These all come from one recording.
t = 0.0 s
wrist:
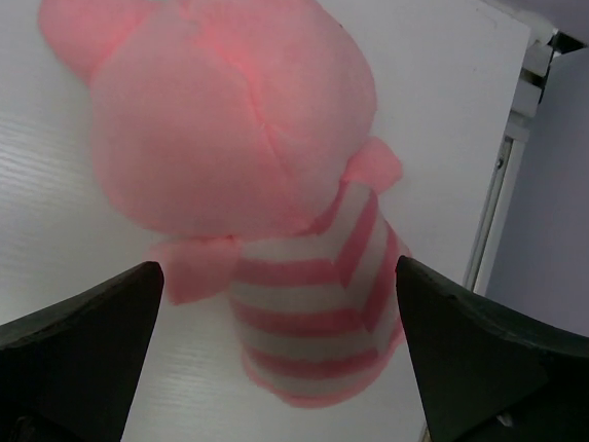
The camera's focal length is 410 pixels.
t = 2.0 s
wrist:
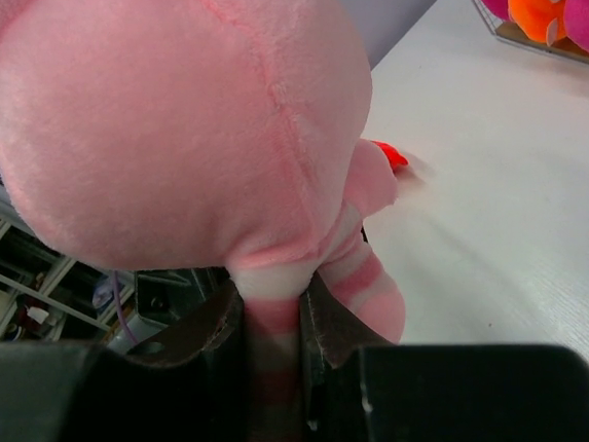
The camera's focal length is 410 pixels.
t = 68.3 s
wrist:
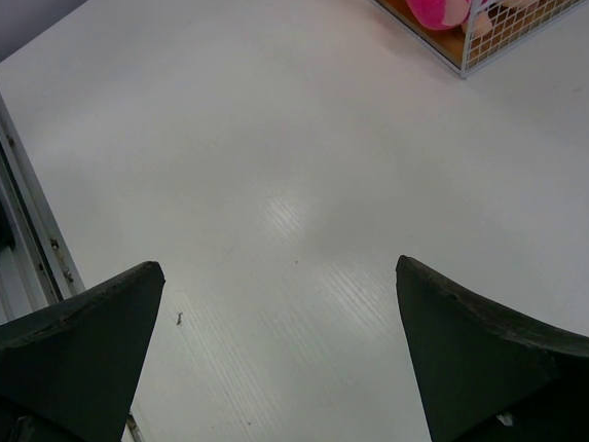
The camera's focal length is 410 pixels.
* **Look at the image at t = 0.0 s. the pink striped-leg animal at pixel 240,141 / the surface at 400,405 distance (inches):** 7.8
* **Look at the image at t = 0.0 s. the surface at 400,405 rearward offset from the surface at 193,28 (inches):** 4.8
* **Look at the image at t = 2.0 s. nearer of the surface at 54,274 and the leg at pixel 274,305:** leg at pixel 274,305
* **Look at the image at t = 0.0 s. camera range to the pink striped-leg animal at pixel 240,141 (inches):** 4.9
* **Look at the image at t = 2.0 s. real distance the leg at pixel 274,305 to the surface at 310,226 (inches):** 0.9
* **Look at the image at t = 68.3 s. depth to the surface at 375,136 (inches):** 16.4
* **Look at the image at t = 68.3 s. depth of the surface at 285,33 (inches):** 20.2
